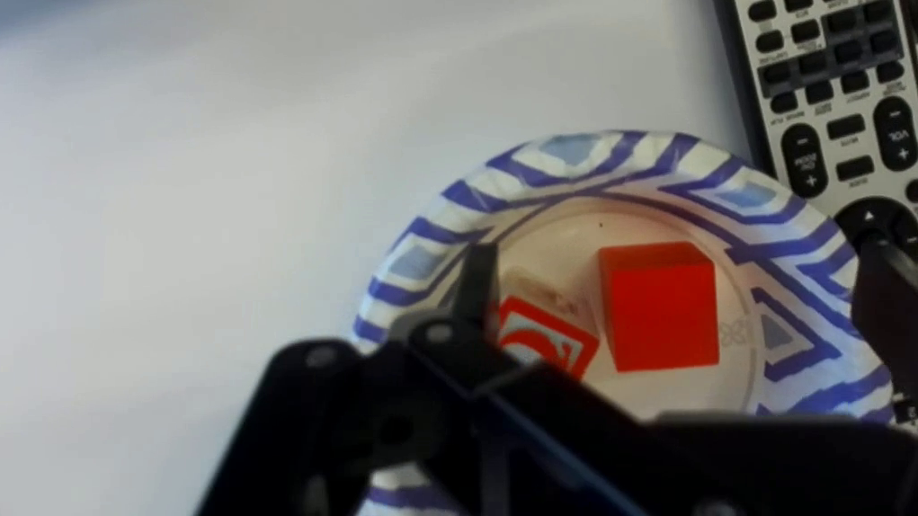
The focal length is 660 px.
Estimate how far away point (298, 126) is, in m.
0.20
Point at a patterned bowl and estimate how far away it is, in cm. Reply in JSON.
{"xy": [715, 202], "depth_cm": 18.4}
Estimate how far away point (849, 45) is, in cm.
18.8
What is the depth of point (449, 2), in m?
0.20
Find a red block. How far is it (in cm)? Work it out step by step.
Position in the image: (659, 294)
Endpoints: (654, 243), (665, 369)
Span in the image = sqrt((665 - 654)^2 + (369 - 243)^2) = 126 px
Actual span: about 3.7 cm
Distance from the camera = focal length * actual span / span in the image = 660 * 3.7 / 126 = 19.4 cm
